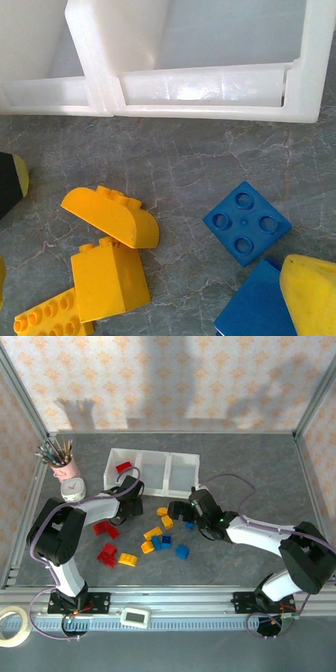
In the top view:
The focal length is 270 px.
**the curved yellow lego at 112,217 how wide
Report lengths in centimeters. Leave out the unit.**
2.4

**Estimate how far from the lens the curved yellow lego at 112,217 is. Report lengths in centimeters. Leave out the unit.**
16.3

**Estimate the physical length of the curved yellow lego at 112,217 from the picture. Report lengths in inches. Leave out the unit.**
2.5

